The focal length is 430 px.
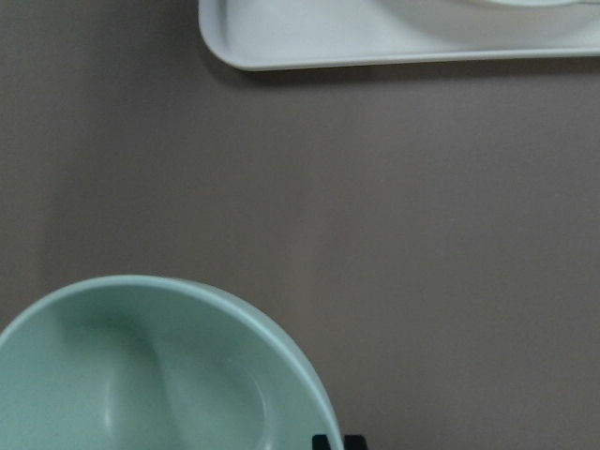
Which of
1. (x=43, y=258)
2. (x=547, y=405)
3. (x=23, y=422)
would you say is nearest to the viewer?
(x=23, y=422)

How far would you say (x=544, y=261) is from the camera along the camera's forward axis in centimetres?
26.4

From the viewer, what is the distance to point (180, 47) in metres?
0.29

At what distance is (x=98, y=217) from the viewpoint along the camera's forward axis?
0.944 feet

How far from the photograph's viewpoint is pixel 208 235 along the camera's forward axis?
0.28 meters

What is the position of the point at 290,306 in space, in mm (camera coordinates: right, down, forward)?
(-7, 52, 274)

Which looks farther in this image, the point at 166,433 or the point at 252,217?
the point at 252,217

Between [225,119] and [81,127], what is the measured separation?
0.10 meters

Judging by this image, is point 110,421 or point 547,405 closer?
point 110,421

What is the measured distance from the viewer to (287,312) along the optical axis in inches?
10.80

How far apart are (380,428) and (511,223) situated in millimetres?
150

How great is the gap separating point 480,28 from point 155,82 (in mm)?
212

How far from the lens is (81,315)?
17.4cm

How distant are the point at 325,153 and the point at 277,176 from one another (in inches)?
1.37

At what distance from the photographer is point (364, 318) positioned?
270mm

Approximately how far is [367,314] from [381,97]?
5.43 inches

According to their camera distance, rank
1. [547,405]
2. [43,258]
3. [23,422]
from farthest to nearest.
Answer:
[43,258] > [547,405] > [23,422]

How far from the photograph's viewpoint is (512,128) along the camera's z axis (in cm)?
26.9

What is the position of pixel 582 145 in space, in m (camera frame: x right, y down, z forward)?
(0.173, -0.048, 0.265)

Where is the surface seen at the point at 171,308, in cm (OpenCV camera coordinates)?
(-5.4, 3.5, 18.0)

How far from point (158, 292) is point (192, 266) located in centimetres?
10.5

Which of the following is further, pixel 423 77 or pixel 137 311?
pixel 423 77

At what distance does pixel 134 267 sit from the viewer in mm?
284
